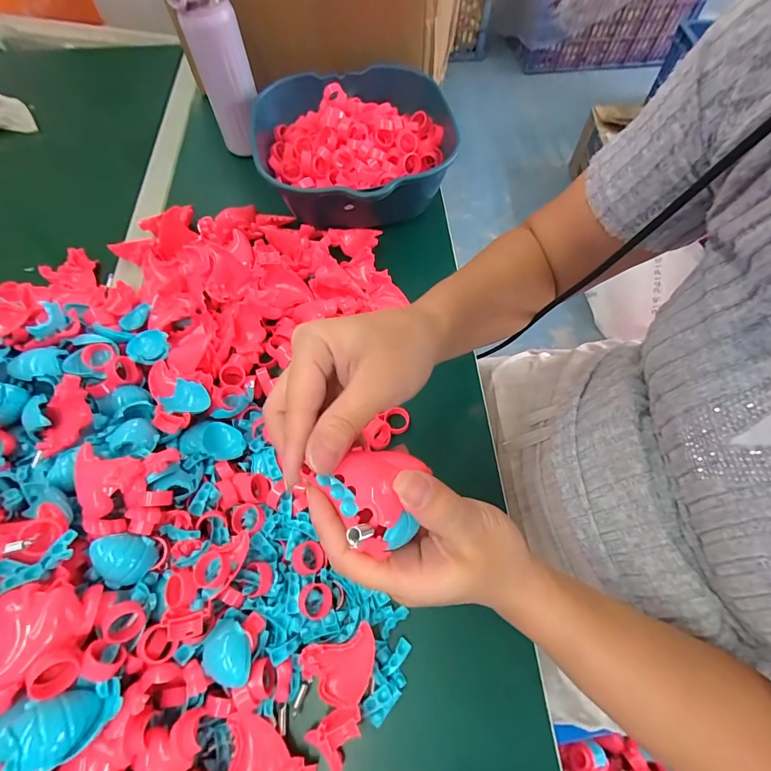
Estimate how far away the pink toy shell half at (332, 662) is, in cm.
30.5
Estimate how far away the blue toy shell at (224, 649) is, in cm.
29.3
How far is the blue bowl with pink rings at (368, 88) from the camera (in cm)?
52.9
